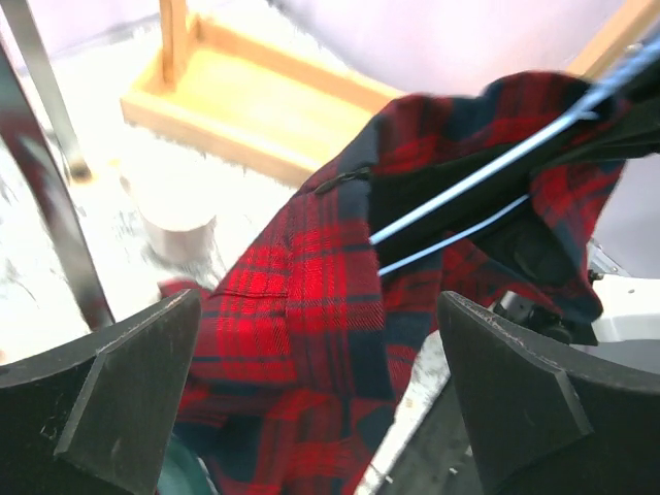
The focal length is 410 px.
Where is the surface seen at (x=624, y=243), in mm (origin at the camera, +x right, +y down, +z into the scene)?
(525, -13, 693)

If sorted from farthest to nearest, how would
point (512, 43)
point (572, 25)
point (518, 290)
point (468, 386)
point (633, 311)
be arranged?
1. point (512, 43)
2. point (572, 25)
3. point (633, 311)
4. point (518, 290)
5. point (468, 386)

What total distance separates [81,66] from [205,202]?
38.1cm

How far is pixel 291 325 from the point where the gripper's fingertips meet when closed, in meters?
0.018

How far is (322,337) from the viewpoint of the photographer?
0.155 m

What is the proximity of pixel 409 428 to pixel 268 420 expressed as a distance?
26.9 centimetres

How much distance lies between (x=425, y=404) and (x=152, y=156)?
19.40 inches

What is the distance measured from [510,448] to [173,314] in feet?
0.323

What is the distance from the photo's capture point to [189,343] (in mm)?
139

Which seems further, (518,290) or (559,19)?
(559,19)

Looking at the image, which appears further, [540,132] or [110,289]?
[110,289]

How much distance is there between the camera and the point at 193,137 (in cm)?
57.3

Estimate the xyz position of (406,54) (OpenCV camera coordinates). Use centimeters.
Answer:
(15.5, -36.0, 73.4)

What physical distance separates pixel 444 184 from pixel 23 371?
8.08 inches

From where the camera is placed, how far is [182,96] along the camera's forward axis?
2.037 ft

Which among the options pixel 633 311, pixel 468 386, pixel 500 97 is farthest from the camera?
pixel 633 311

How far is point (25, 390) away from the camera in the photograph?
0.205ft

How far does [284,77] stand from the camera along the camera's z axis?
2.303ft

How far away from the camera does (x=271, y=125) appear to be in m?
0.643

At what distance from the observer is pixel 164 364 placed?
0.383 ft

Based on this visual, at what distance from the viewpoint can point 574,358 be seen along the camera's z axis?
0.085m

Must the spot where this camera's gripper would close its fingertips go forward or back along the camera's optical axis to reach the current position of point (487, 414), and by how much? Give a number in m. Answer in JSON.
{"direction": "back", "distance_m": 0.043}

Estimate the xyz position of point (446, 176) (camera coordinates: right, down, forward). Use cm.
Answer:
(6.9, -4.1, 22.3)

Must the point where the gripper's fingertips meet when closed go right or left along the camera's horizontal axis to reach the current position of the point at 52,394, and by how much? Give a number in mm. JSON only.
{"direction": "left", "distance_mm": 45}

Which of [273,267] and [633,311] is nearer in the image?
[273,267]

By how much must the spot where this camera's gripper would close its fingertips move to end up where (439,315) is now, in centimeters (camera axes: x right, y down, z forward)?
(4.5, 0.6, 0.1)

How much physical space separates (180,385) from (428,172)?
6.29 inches
